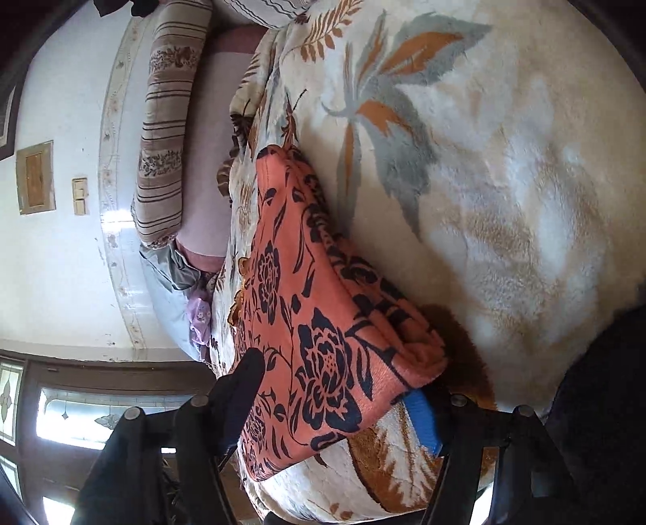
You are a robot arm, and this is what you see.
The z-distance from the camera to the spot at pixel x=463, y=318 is 8.0cm.
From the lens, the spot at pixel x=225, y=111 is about 47.0cm away.
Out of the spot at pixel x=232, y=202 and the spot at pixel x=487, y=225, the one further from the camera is the spot at pixel x=232, y=202.
